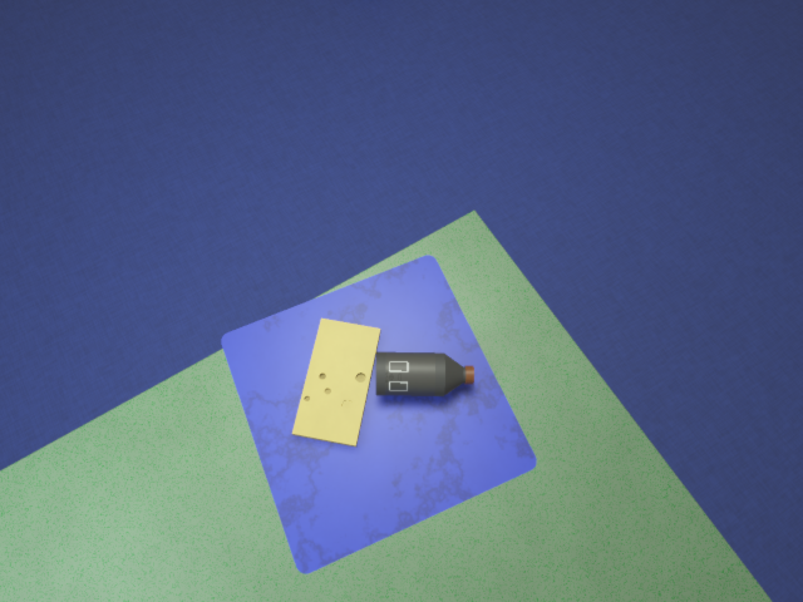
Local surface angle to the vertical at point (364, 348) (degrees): 90
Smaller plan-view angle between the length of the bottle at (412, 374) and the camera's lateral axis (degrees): 1
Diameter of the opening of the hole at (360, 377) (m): 0.016
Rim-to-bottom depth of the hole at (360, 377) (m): 0.011
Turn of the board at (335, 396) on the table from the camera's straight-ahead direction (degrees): 10
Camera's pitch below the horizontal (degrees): 68
